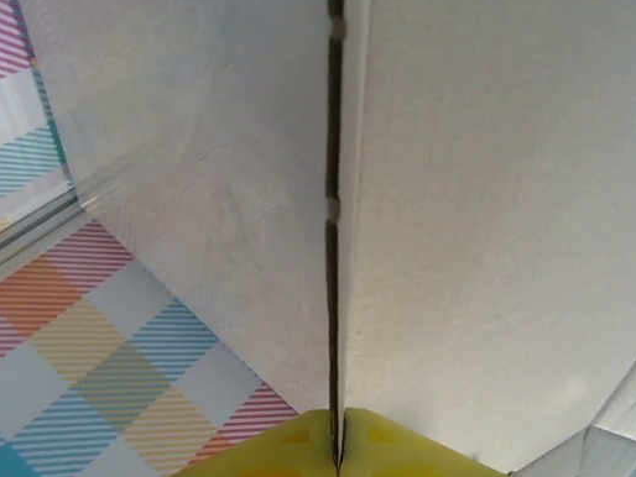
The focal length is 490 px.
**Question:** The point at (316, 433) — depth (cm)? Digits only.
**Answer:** 8.0

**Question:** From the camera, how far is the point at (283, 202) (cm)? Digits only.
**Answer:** 33.0

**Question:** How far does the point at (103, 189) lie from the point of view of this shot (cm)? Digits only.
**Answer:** 56.8

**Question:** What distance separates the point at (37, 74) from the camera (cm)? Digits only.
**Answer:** 51.7

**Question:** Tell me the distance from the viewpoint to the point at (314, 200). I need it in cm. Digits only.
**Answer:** 30.5

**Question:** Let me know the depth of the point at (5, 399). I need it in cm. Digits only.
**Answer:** 59.2

